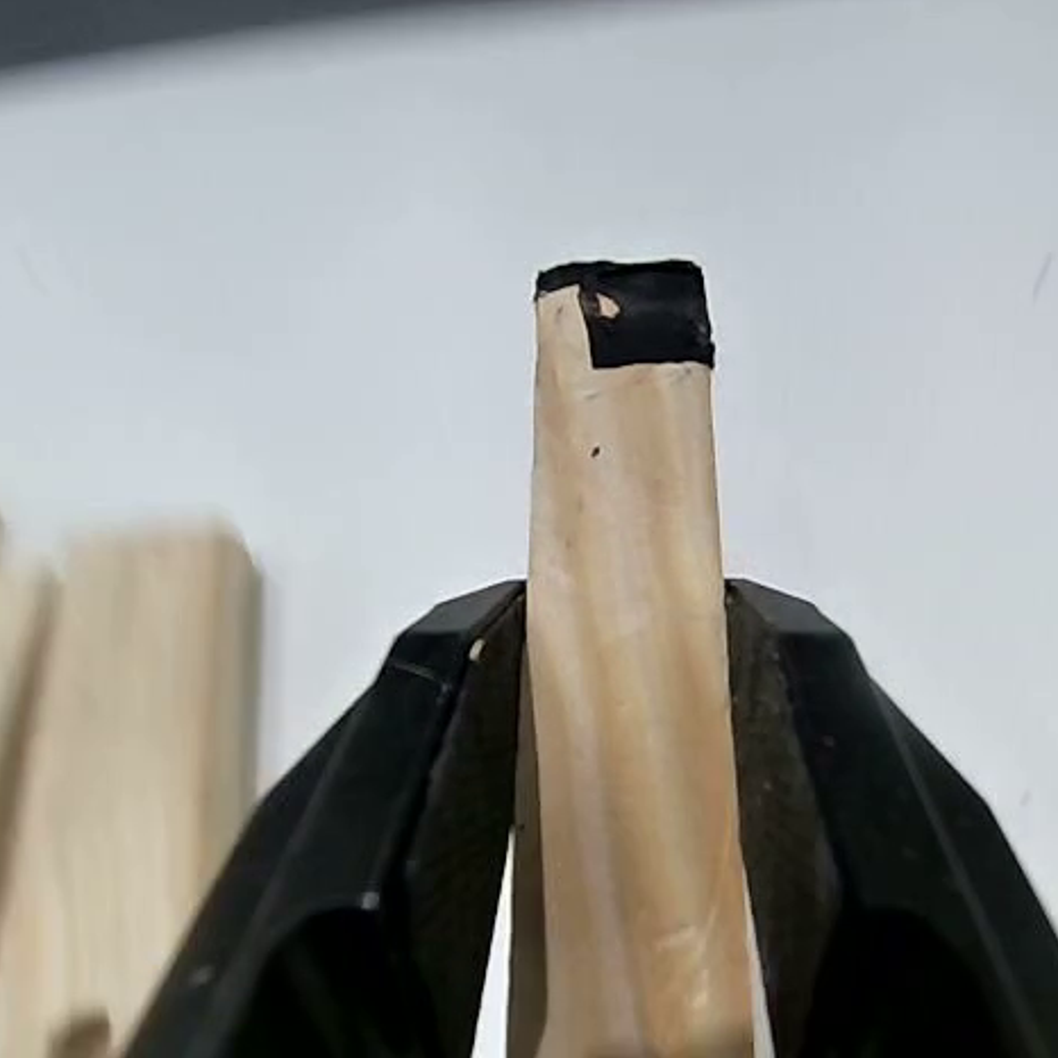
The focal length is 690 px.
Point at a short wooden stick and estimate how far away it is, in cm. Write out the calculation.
Pixel: (620, 471)
Endpoints: (526, 658), (728, 664)
Size in pixels = √((728 - 526)² + (664 - 658)²) = 202 px
Real size ≈ 2.7 cm
Depth = focal length · real size / size in pixels = 690 · 2.7 / 202 = 9.2 cm
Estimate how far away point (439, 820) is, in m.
0.062
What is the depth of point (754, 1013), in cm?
7.6
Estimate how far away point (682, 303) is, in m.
0.108
